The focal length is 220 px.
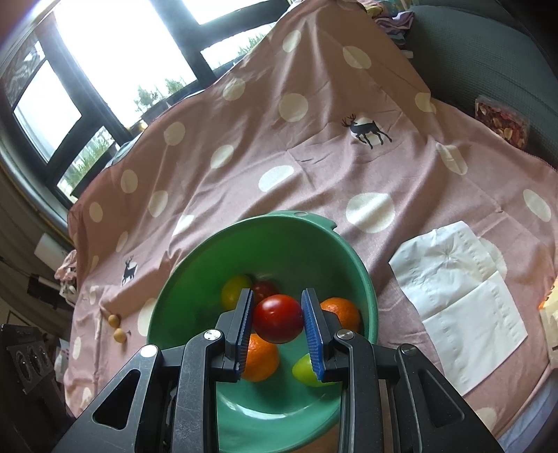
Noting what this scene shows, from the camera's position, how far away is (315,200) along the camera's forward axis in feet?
0.953

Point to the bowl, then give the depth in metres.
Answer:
(195, 272), 0.221 metres

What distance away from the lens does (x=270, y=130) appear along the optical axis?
430 mm

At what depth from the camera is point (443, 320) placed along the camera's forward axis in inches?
5.51

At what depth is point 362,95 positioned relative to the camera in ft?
1.107

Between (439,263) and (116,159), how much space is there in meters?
0.803

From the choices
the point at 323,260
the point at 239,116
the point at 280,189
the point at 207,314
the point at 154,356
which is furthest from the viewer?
the point at 239,116

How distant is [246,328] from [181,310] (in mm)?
154

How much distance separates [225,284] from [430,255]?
22.4 cm

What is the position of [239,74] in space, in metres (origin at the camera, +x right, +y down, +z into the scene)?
(-0.101, -0.428, 0.430)

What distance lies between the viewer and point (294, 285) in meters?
0.222

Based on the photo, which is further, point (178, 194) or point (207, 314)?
point (178, 194)

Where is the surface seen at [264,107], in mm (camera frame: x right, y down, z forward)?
(-31, -308, 434)

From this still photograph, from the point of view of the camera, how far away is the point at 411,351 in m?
0.063

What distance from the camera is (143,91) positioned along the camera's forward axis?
0.836 m

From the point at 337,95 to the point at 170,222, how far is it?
446 millimetres

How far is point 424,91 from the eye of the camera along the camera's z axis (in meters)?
0.305

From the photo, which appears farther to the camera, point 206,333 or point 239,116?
point 239,116

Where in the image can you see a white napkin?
(460, 296)
